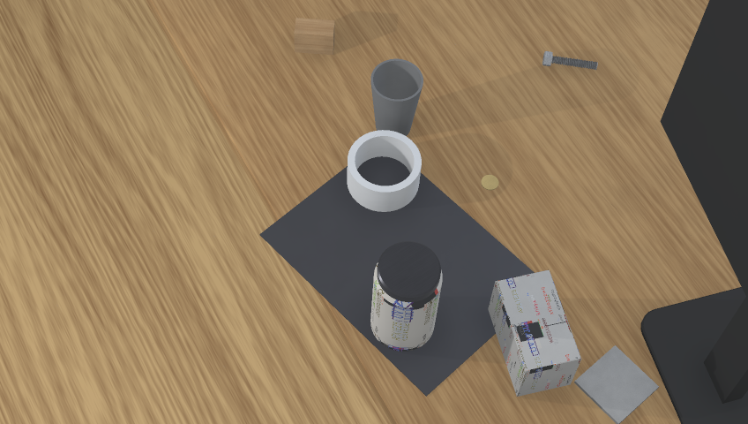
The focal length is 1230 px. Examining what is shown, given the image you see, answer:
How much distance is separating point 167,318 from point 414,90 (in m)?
0.865

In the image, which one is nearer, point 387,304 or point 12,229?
point 387,304

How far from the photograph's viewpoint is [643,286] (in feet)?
5.048

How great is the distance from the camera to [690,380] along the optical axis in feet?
4.805

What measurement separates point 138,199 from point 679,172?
1.151 metres

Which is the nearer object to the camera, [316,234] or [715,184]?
[715,184]

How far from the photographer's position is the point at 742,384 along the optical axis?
1407 mm

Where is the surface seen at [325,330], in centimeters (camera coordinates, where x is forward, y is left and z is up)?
(225.8, 8.9, -21.8)

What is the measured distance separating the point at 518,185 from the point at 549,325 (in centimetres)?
25.2

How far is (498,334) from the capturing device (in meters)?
1.482

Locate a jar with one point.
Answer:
[406,296]

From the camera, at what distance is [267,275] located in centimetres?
231.3

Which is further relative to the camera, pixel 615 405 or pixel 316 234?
pixel 316 234

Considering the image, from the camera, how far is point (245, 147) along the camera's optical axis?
63.99 inches

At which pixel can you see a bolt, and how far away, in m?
(567, 61), 1.701 m

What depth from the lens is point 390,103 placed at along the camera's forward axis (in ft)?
5.092

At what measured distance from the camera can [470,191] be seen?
5.256 ft

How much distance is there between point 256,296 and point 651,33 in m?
0.917

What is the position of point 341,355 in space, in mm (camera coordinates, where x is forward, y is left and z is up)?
(2234, 59, -261)
